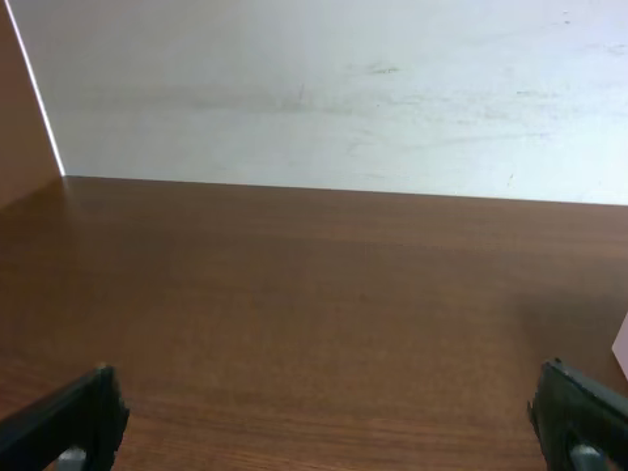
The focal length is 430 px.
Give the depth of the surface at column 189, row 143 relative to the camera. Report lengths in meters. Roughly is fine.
Maybe 0.64 meters.
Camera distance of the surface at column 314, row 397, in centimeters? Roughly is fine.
It's roughly 31 centimeters from the lens.
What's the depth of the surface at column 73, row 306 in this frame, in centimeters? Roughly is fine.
Roughly 41 centimeters.
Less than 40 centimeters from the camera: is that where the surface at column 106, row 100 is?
no
